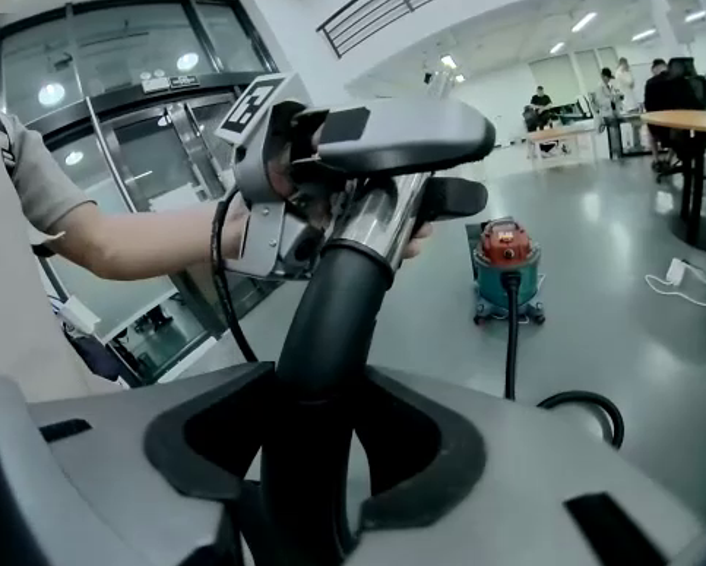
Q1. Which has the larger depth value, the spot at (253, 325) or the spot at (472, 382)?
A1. the spot at (253, 325)

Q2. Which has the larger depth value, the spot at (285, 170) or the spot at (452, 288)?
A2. the spot at (452, 288)

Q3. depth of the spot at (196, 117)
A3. 1.67 m

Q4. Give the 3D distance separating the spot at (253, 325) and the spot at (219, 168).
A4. 1.76 m

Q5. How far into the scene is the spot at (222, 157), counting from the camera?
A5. 1.99 m

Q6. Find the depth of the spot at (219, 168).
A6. 1.96 m

